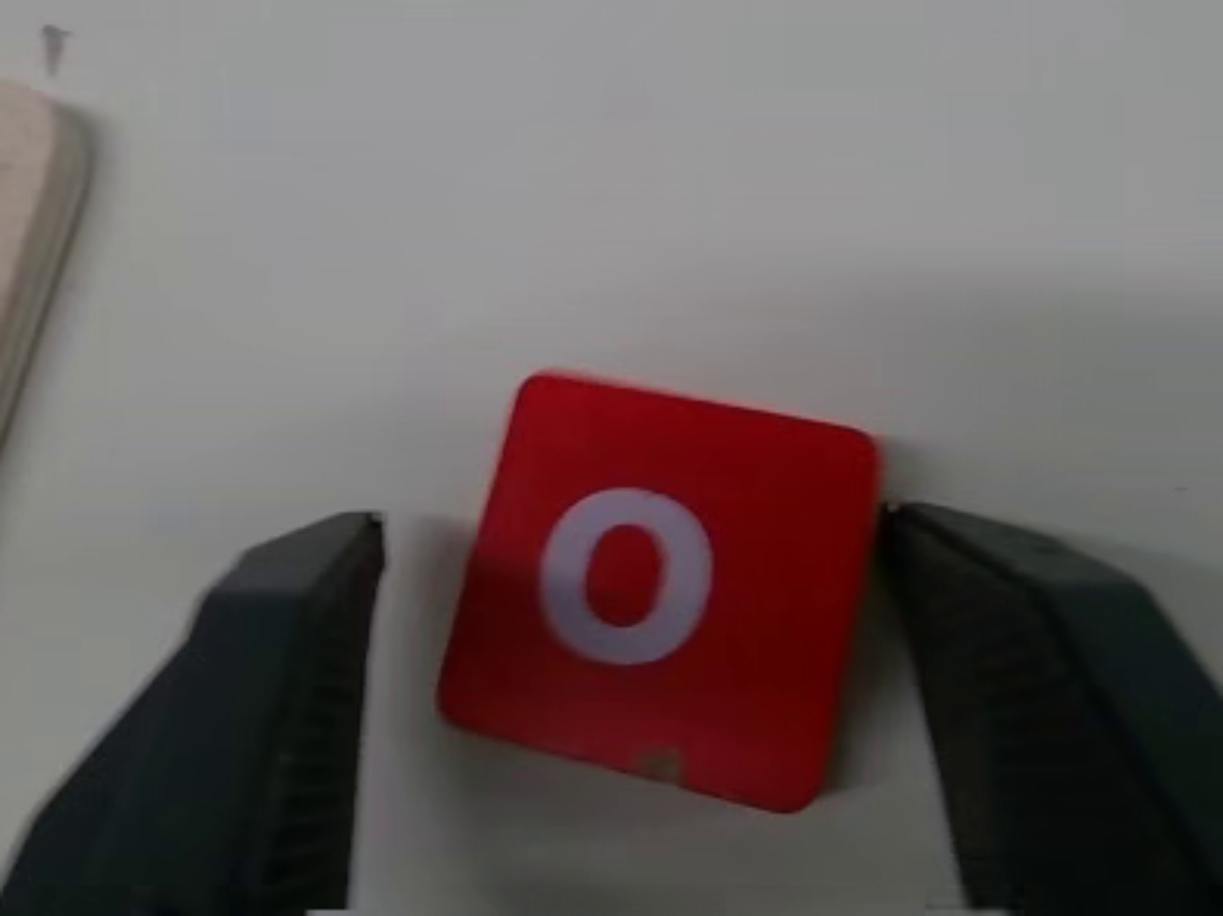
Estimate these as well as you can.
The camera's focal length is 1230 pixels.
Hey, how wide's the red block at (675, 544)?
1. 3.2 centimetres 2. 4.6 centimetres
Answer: 1. 3.2 centimetres
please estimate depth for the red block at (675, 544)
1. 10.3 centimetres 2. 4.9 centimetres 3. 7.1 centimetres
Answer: 1. 10.3 centimetres
